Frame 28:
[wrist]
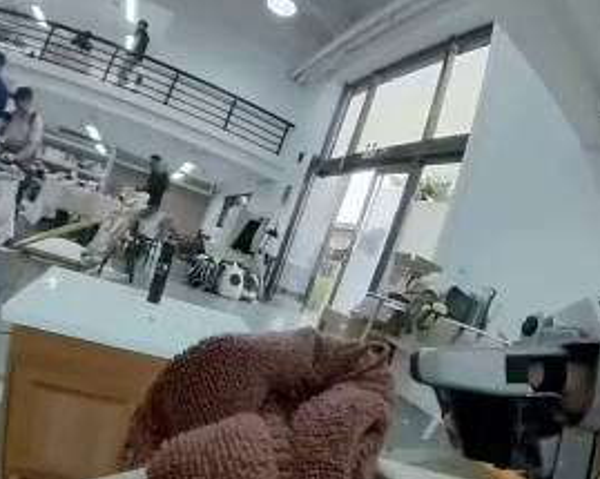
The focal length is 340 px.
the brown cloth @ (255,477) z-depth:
0.06 m
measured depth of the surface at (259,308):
4.46 m
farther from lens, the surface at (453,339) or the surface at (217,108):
The surface at (217,108)
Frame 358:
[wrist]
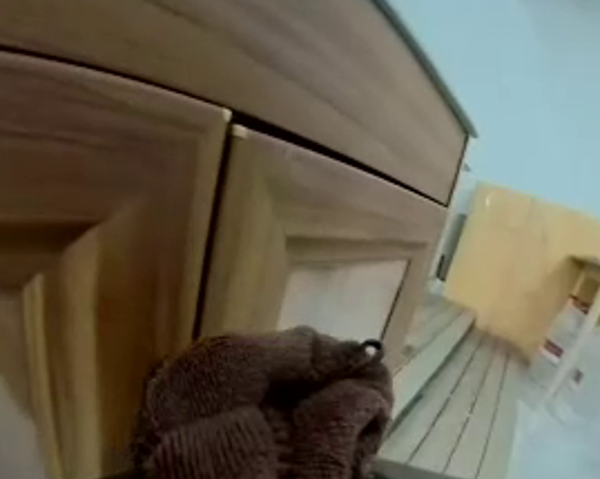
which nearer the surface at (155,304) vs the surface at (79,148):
The surface at (79,148)
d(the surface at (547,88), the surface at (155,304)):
2.81 m
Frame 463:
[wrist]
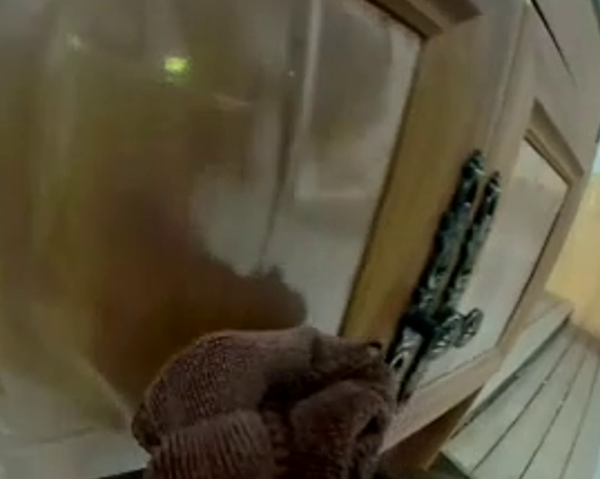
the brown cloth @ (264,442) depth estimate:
0.07 m
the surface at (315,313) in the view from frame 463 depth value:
0.11 m
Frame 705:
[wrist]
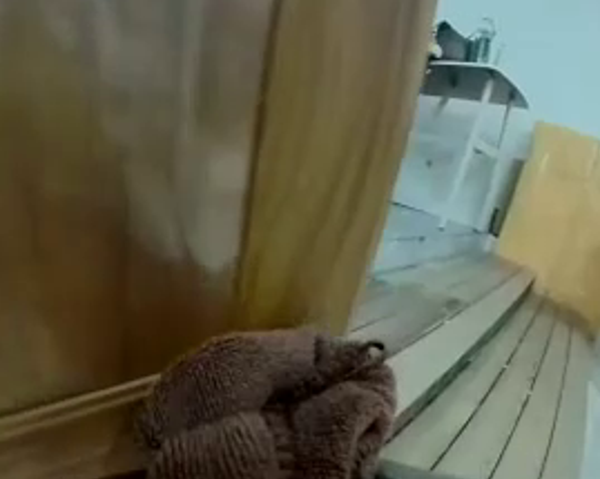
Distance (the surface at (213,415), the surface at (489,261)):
1.75 m
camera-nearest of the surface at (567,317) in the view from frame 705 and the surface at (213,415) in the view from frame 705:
The surface at (213,415) in the view from frame 705
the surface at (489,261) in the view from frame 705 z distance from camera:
1.55 m
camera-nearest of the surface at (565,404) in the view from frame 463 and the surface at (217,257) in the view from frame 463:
The surface at (217,257) in the view from frame 463
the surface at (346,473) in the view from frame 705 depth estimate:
0.07 m
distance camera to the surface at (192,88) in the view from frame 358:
0.08 m
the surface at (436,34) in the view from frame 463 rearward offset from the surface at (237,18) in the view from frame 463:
0.03 m
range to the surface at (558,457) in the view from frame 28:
0.18 m
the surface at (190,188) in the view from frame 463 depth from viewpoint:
0.07 m
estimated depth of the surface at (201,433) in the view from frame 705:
0.06 m
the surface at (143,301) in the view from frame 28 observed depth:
0.88 m
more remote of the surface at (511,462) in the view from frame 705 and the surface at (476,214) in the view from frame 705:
The surface at (476,214) in the view from frame 705
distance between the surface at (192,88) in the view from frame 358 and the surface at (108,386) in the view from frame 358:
0.08 m
